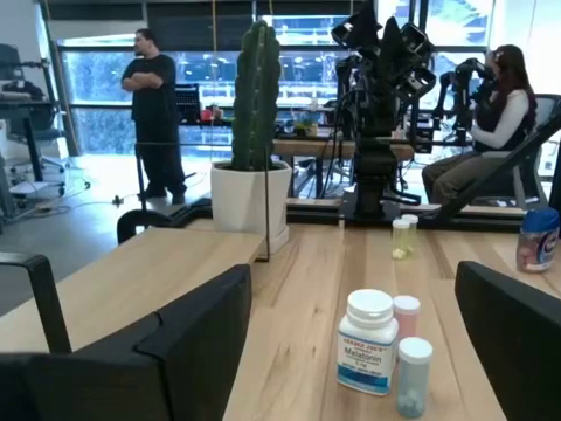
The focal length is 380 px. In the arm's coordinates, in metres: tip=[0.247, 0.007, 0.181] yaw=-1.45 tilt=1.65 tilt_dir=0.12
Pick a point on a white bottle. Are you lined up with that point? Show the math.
White bottle: at (367, 343)
Going straight down, the gripper lands: below the picture
Gap right in the picture ≈ 0.033 m
Gap up in the picture ≈ 0.173 m
Picture right, in the arm's axes = (cos(yaw), sin(yaw)) = (cos(-1.45), sin(-1.45)) = (0.121, -0.993)
Picture up, in the arm's axes = (-sin(yaw), cos(yaw)) = (0.993, 0.121)
Move = gap right × picture right + gap up × picture up = 0.033 × (0.121, -0.993) + 0.173 × (0.993, 0.121) = (0.176, -0.012) m
Goal = tip + move = (0.247, 0.007) + (0.176, -0.012) = (0.423, -0.005) m
Length of the move = √(0.176² + (-0.012)²) = 0.176 m
Lined up (within 0.02 m)? 0.176 ≥ 0.02, so no
